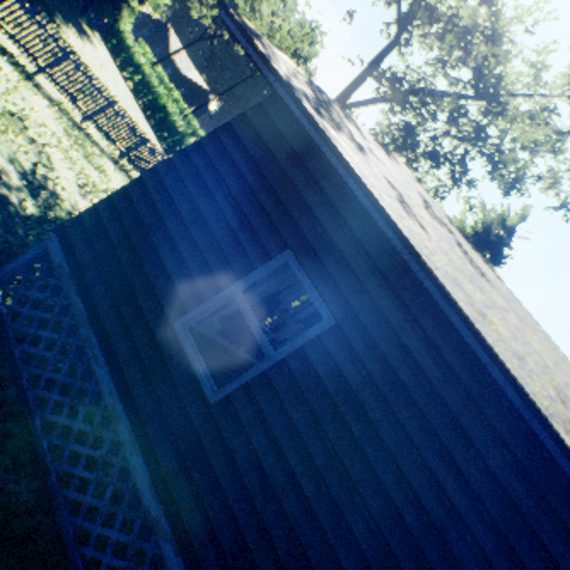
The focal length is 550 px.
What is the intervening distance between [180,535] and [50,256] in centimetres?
376

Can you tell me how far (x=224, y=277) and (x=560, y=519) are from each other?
13.3ft

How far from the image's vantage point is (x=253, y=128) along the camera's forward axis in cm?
705

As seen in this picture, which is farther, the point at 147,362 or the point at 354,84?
the point at 354,84

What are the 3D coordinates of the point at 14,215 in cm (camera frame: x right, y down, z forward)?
(-449, -120, 916)

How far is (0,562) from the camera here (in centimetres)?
524

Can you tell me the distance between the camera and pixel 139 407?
20.8ft

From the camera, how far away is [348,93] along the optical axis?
22.0m

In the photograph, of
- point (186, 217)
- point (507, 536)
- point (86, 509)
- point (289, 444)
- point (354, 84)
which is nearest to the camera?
point (507, 536)

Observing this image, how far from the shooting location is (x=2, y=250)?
8.07 m

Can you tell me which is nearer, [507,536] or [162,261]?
[507,536]

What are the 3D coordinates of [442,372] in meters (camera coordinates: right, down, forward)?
(1.61, 0.85, 5.69)

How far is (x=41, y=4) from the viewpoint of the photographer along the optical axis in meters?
23.9

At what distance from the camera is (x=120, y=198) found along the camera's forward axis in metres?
7.20

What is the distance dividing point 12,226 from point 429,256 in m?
6.94

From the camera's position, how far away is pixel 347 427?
5.77 meters

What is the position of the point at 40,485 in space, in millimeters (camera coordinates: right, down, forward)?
(-2564, 2048, 6253)

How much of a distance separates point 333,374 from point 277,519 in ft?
4.75

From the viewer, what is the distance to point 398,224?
4.89 metres

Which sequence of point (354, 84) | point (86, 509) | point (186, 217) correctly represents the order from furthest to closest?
1. point (354, 84)
2. point (186, 217)
3. point (86, 509)

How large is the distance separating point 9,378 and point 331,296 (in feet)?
12.7

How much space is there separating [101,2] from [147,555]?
36974 millimetres

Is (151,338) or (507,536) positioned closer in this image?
(507,536)
